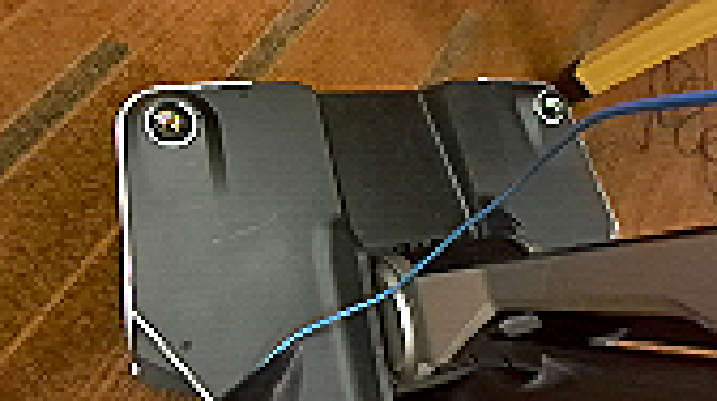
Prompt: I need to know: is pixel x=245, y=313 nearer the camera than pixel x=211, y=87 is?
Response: yep

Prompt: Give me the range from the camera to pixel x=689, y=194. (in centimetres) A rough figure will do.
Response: 115 centimeters

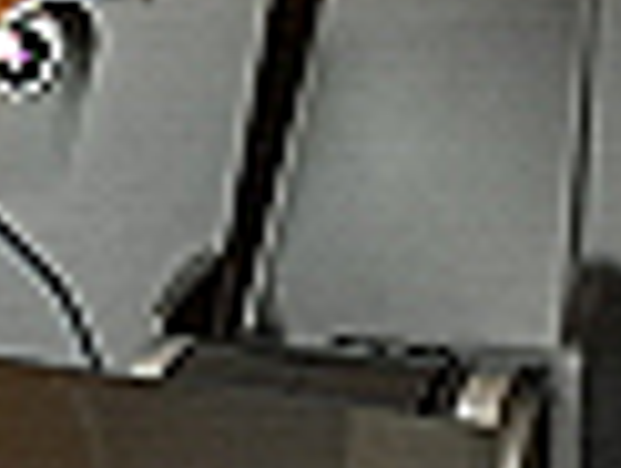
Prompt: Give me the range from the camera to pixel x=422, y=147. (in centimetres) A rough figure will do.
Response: 50 centimeters

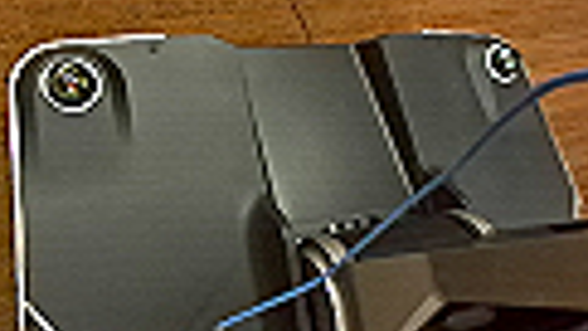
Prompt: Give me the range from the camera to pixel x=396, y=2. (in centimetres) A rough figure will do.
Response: 93 centimeters

